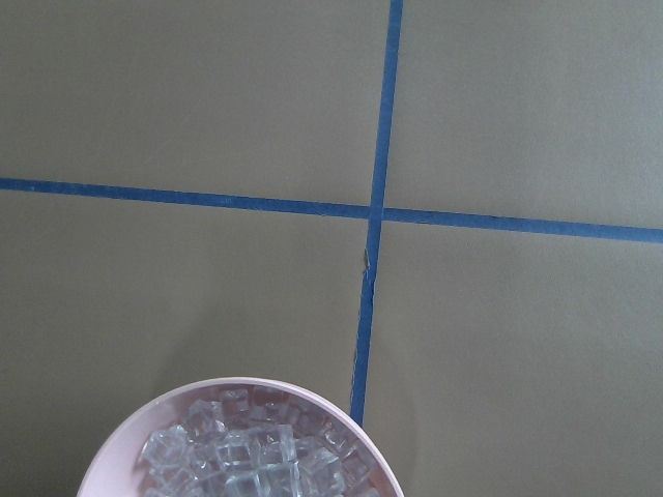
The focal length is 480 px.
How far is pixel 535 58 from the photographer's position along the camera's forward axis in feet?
1.22

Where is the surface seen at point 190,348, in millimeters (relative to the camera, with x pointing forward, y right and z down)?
(380, -113, 81)

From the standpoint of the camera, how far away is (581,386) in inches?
13.68

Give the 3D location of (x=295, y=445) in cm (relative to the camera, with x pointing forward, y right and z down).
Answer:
(30.6, -2.4, 12.7)

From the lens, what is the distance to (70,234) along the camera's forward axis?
399mm

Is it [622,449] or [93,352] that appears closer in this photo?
[622,449]

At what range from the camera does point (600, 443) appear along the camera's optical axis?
0.34 meters

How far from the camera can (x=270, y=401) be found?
0.32 metres

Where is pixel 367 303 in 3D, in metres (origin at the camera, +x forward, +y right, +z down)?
(0.368, 0.026, 0.044)

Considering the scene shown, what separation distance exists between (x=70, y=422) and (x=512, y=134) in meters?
0.42

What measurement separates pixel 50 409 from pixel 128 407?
2.66 inches

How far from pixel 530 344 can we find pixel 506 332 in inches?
0.76

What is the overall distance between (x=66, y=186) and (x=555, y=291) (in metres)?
0.40

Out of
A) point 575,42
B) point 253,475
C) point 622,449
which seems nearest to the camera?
point 253,475

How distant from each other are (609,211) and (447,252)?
12.3cm

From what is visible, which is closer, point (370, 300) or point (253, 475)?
point (253, 475)

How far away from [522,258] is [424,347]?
100 millimetres

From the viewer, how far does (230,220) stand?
38.5 cm

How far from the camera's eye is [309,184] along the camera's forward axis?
0.38 meters

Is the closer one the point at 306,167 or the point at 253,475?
the point at 253,475

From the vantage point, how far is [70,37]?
414 millimetres

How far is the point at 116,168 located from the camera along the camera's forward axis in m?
0.40

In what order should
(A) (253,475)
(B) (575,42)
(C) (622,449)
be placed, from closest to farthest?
(A) (253,475), (C) (622,449), (B) (575,42)
